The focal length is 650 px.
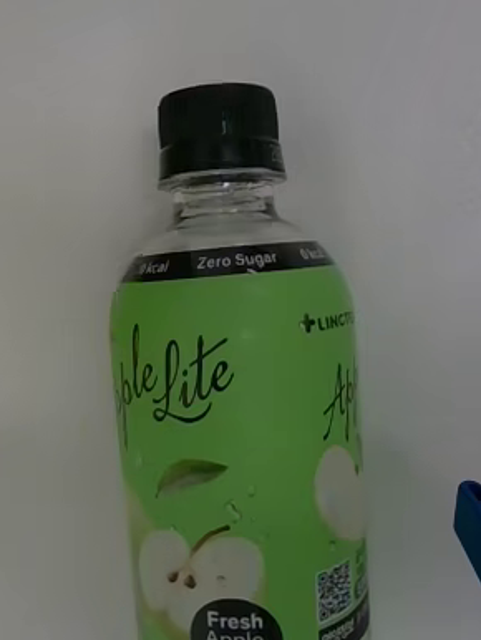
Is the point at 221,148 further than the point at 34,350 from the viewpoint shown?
No

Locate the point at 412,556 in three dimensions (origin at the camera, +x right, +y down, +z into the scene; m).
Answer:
(0.052, 0.071, 0.198)

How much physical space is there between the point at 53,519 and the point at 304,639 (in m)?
0.11

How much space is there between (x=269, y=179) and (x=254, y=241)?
0.067 feet

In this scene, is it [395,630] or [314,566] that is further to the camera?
[395,630]

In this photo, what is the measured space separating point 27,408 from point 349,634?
0.410ft

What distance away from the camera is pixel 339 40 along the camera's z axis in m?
0.19

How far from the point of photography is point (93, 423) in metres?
0.21

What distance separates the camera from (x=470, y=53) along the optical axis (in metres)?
0.18

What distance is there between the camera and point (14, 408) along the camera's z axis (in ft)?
0.72

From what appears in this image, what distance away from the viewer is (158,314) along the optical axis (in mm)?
144

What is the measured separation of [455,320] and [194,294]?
0.281 ft

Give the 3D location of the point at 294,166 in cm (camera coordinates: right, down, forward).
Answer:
(1.6, -4.6, 19.6)

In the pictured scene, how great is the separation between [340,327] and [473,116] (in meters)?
0.08

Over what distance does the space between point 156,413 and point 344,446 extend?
4.4 cm

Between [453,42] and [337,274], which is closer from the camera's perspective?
[337,274]

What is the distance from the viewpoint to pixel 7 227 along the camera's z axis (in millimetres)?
212

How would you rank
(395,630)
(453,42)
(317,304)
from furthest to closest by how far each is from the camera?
(395,630) > (453,42) > (317,304)

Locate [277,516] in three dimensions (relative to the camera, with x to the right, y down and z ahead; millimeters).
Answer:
(8, 43, 144)

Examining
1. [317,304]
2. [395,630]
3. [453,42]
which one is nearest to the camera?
[317,304]

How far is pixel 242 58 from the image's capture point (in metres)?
0.20

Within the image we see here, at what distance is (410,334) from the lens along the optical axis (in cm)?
19.2

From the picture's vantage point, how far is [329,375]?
14.8cm
